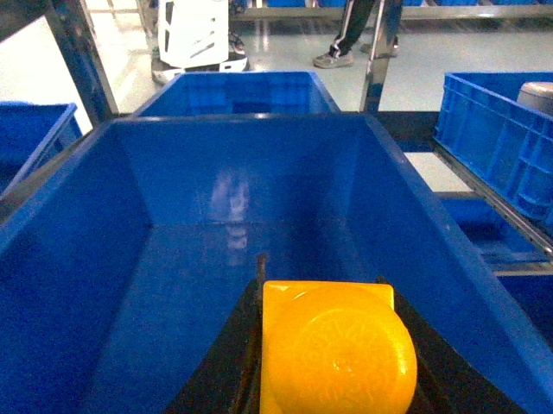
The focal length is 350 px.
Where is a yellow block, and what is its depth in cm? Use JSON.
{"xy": [333, 348], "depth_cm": 6.4}
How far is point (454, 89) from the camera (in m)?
0.815
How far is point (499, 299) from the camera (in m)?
0.209
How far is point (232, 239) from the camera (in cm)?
51.6
